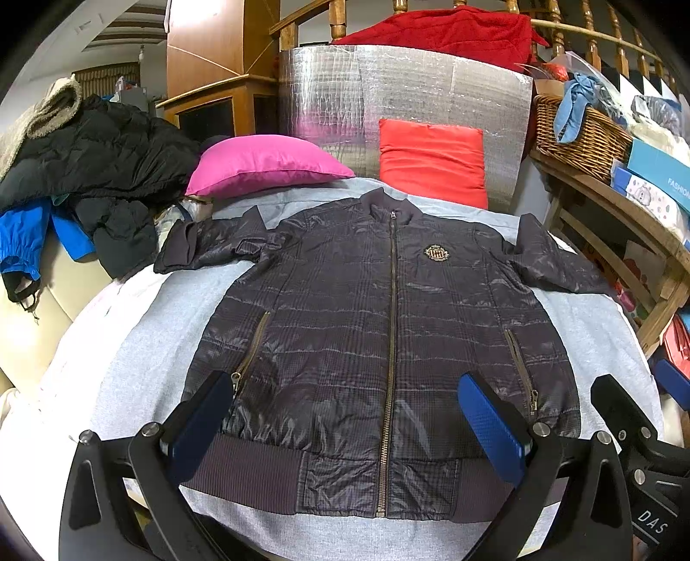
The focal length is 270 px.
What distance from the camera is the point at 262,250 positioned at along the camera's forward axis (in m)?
0.472

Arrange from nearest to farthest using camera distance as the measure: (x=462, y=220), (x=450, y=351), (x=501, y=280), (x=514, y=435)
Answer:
1. (x=514, y=435)
2. (x=450, y=351)
3. (x=501, y=280)
4. (x=462, y=220)

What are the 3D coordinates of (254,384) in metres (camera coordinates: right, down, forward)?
(-0.102, 0.106, 0.278)

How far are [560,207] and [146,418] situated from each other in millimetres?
1545

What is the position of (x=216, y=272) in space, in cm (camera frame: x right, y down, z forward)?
(-25.0, -3.9, 47.4)

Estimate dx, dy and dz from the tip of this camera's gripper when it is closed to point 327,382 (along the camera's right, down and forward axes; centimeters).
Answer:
(-1.8, 6.7, 15.1)

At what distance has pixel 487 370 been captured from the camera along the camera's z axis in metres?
0.266

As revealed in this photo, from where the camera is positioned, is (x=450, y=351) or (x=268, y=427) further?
(x=450, y=351)

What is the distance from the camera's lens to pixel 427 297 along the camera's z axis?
1.270 ft

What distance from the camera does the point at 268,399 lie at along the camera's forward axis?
26.4 cm

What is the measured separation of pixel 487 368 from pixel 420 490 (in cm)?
16.0

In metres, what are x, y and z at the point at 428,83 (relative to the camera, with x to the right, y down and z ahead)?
(0.345, -0.843, 0.777)

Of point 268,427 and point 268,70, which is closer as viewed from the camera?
point 268,427

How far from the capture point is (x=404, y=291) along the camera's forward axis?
0.402 m

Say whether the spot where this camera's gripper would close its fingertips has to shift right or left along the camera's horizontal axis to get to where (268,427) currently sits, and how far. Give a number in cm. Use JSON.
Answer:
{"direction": "left", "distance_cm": 7.6}

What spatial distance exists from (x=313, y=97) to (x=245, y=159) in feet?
1.935

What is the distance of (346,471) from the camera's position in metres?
0.202

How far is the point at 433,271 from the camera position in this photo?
0.446 meters

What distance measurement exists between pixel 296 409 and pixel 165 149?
28.10 inches

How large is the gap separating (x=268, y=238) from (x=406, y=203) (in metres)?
0.422

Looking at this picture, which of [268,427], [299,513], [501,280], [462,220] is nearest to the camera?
[299,513]

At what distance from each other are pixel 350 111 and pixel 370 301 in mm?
952

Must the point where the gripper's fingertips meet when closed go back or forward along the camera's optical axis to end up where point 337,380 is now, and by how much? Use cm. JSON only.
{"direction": "forward", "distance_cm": 15.2}

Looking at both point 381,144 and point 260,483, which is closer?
point 260,483

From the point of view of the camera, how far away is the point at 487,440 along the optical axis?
0.252 feet

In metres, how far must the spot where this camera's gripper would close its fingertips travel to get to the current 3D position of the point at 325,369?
0.175

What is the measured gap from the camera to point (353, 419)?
0.800 ft
